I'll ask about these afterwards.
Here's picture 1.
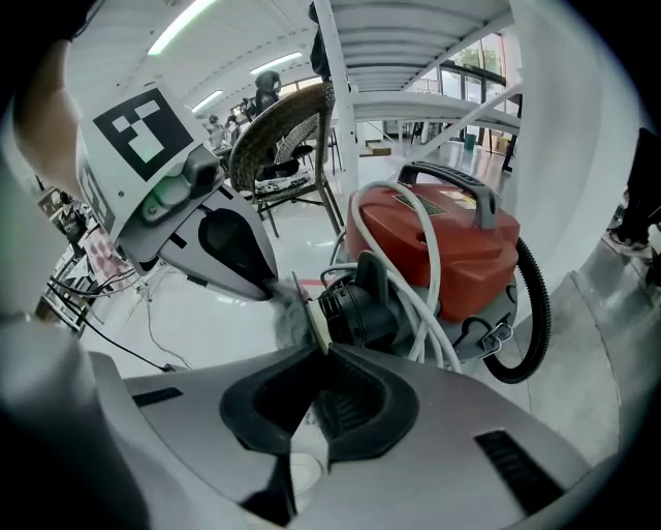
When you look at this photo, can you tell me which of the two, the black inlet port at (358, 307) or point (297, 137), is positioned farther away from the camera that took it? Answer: point (297, 137)
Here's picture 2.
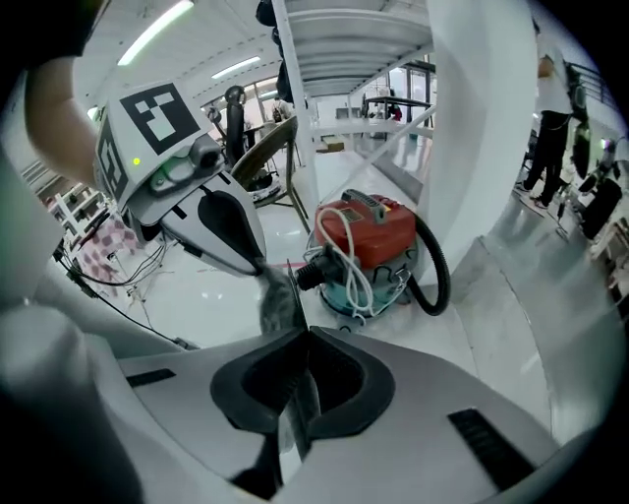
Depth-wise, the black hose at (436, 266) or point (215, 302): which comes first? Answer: the black hose at (436, 266)
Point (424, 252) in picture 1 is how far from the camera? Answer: ~0.103 metres
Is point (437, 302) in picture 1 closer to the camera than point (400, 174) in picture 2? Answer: yep
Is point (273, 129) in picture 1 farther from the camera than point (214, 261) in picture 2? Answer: yep
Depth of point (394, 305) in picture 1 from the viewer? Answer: ~0.120 metres
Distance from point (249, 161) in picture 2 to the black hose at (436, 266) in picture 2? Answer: ~0.645 metres
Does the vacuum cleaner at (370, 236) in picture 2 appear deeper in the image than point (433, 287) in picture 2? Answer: nope
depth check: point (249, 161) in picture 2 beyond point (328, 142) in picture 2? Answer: nope
